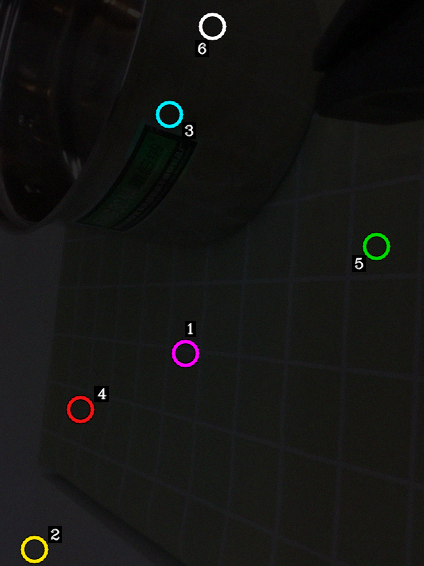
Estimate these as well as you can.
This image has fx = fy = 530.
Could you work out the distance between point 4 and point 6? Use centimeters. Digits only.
37.9
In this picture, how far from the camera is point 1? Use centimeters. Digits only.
40.0
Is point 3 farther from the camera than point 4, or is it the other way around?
point 4
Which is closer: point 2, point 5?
point 5
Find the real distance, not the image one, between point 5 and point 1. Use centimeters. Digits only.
17.6
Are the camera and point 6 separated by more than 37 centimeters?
Nope
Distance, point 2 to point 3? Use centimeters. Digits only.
49.6
